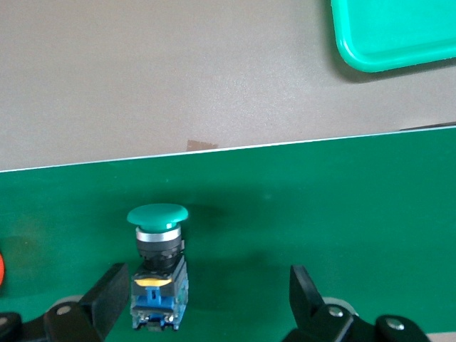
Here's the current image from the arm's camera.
Q: Which is it in the photo: is the green tray located at (x=382, y=35) to the left or to the right of the green button?
A: Right.
Q: With the green button as the fixed target, is the green tray located at (x=382, y=35) moved down or up in the image?
A: Down.
